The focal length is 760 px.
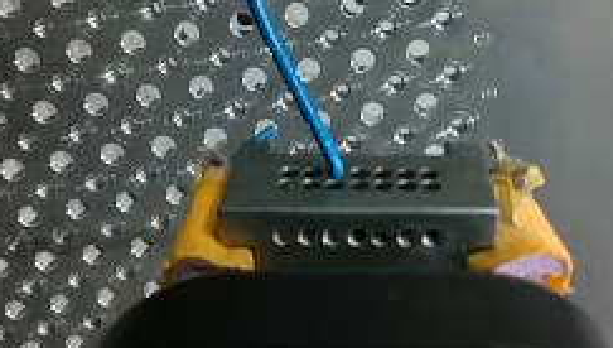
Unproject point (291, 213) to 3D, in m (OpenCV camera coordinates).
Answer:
(-0.002, 0.006, 0.117)

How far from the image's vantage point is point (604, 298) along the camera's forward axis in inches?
12.51

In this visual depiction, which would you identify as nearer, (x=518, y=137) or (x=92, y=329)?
(x=518, y=137)

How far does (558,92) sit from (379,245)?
0.639ft

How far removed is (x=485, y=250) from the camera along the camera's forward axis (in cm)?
11.6

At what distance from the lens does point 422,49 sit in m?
0.288

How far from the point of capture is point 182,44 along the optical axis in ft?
0.930

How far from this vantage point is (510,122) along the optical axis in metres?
0.294

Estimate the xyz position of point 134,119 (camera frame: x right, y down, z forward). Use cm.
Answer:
(-6.5, -2.1, 29.6)

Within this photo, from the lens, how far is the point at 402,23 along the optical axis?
28.5cm

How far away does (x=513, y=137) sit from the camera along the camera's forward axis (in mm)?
297

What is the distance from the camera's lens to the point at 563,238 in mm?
309

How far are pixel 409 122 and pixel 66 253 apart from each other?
0.151 metres

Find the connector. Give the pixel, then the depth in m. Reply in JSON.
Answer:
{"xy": [354, 208], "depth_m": 0.116}

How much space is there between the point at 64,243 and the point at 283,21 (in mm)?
128

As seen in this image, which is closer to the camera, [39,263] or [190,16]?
[190,16]

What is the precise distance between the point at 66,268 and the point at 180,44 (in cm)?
11.0
